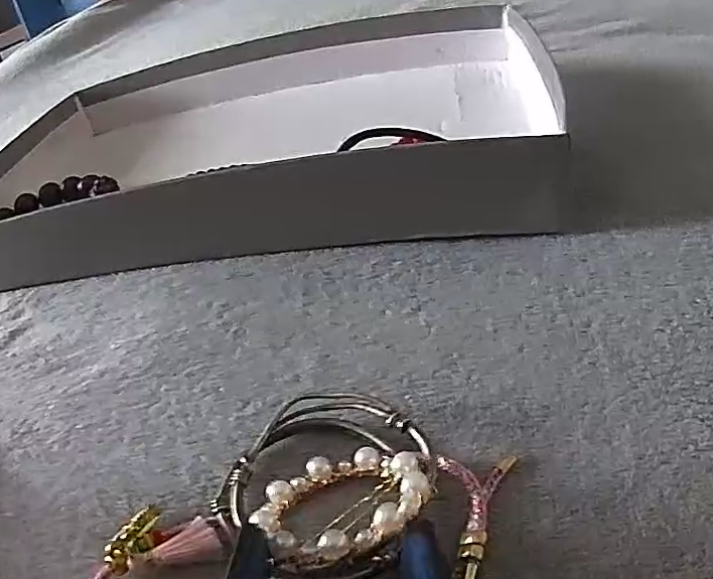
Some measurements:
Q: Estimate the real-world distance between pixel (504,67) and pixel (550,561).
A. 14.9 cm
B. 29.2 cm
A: B
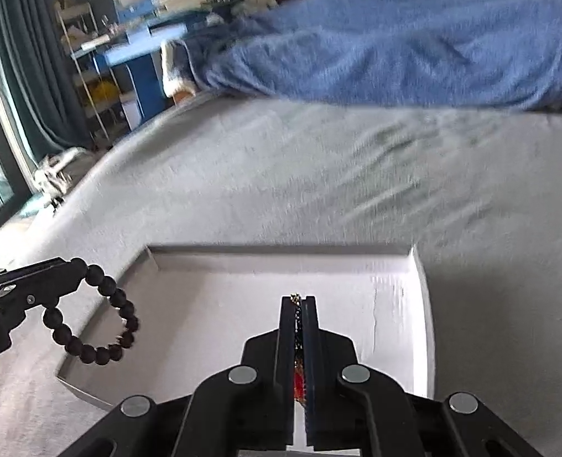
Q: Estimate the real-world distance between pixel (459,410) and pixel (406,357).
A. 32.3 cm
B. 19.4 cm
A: B
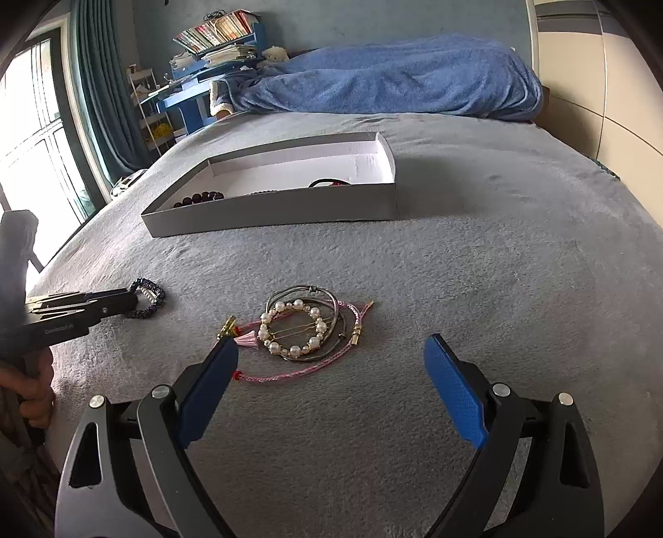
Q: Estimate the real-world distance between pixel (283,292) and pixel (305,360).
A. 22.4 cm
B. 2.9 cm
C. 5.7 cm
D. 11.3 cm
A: C
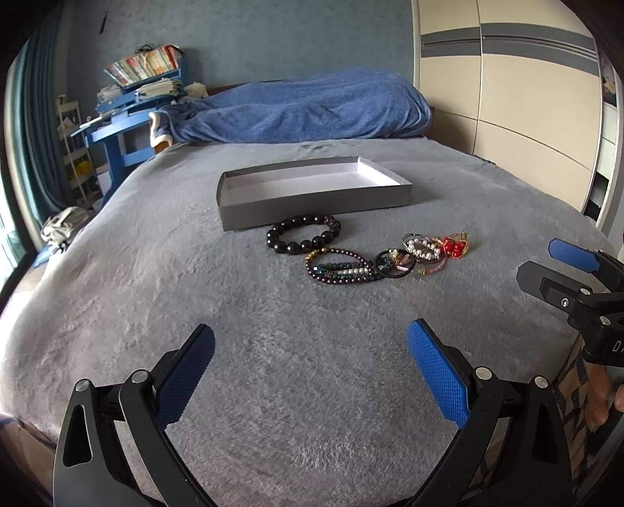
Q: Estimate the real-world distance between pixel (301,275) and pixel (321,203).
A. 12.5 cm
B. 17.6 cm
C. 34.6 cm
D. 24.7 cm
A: A
